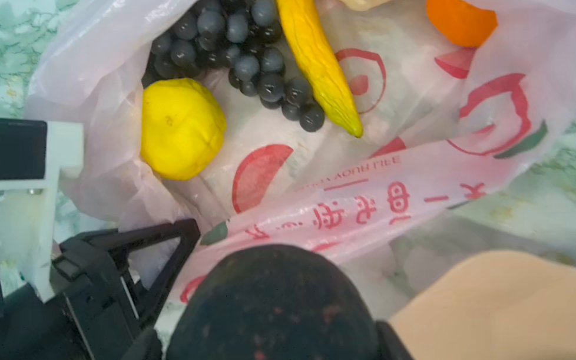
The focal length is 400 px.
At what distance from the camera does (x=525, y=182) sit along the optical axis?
0.261 meters

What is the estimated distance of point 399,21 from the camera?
276mm

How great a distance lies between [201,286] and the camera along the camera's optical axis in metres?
0.090

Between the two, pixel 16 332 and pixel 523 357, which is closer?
pixel 16 332

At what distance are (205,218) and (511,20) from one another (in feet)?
0.762

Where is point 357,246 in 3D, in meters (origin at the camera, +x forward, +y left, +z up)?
(0.231, -0.038, -0.033)

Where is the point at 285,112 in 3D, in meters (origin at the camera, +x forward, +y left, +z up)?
(0.280, 0.002, 0.047)

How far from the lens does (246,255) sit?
9.1cm

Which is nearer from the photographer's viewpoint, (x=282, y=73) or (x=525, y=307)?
(x=525, y=307)

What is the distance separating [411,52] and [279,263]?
0.754 ft

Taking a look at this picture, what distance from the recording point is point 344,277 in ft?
0.307

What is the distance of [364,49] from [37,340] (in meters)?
0.261

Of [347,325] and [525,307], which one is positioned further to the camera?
[525,307]

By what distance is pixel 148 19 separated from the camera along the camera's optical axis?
0.199 metres

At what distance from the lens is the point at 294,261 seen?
0.090 metres

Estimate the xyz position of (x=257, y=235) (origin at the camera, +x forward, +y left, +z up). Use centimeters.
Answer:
(25.4, 1.9, -3.1)

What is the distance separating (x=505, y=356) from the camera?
0.874 feet

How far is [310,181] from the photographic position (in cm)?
29.2

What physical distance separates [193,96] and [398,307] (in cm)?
18.7

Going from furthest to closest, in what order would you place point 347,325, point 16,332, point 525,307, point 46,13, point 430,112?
point 46,13 → point 430,112 → point 525,307 → point 16,332 → point 347,325

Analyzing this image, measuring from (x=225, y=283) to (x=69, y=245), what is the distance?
196mm

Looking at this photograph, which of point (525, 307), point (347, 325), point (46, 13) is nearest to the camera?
point (347, 325)

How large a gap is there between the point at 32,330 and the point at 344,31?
26.1 centimetres
